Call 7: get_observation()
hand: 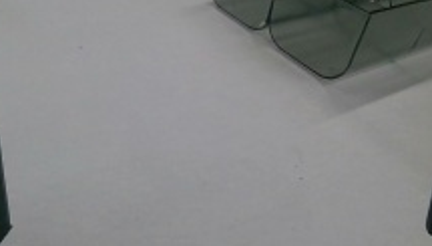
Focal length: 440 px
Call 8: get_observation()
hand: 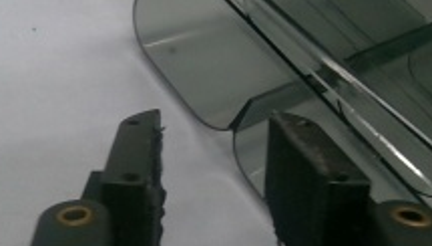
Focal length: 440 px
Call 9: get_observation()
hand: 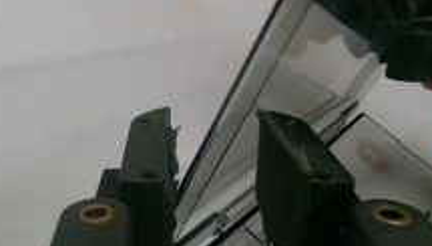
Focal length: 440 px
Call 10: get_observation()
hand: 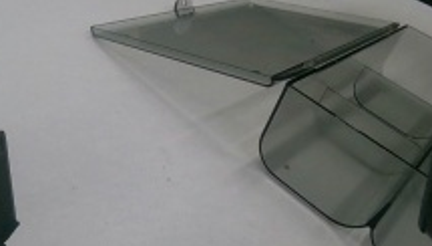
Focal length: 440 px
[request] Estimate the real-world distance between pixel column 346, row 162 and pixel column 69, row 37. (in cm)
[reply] Approx. 16.7 centimeters
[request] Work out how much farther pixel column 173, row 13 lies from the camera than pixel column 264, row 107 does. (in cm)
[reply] Approx. 6.6 centimeters
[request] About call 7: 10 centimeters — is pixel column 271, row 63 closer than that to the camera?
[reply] No
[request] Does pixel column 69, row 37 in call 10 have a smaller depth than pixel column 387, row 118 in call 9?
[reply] Yes
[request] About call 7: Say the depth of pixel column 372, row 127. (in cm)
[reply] Approx. 22.3 centimeters
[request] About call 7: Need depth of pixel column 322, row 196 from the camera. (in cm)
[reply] Approx. 18.0 centimeters
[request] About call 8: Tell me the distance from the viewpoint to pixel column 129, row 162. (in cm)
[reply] Approx. 7.9 centimeters
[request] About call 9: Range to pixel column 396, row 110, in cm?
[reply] Approx. 42.0 centimeters
